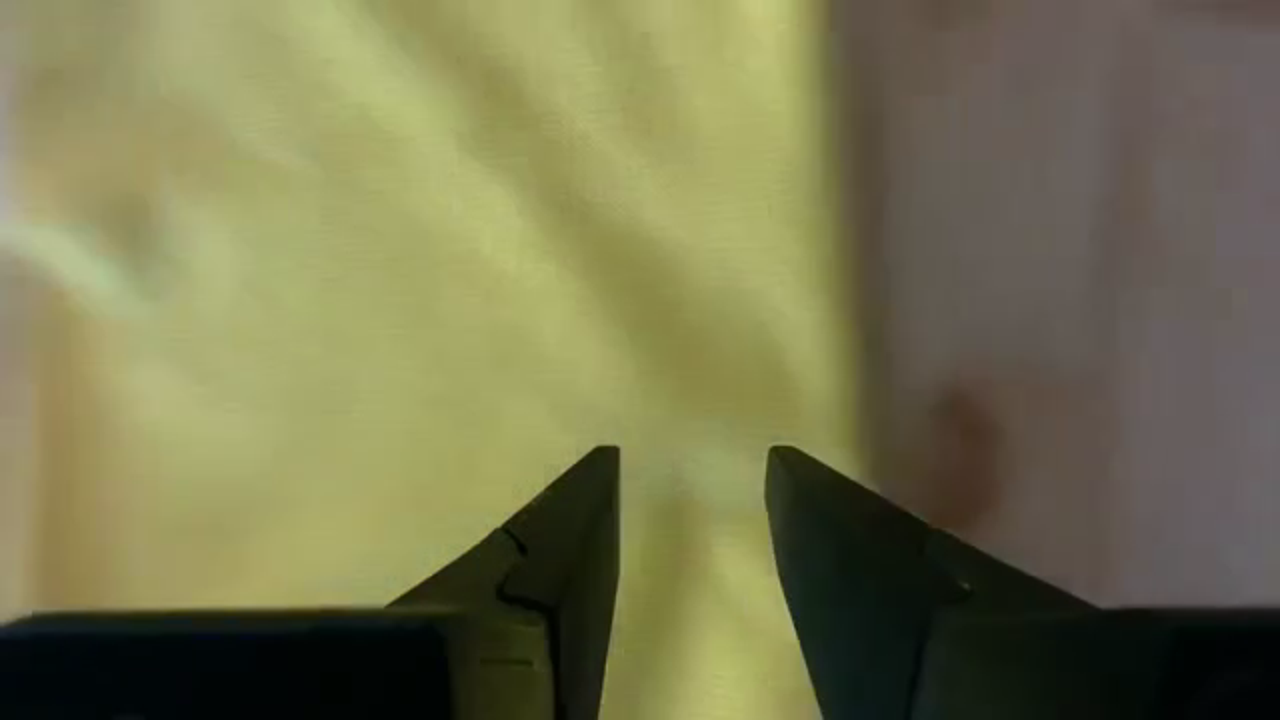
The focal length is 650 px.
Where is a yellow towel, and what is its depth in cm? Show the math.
Pixel: (425, 233)
Edges: (43, 359), (855, 359)
Apparent size = 855 - 43 = 812 px
Real size: about 18.5 cm
Distance from the camera = focal length * real size / apparent size = 650 * 18.5 / 812 = 14.8 cm
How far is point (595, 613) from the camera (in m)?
0.08
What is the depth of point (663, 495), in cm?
13.7
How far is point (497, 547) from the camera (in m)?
0.07
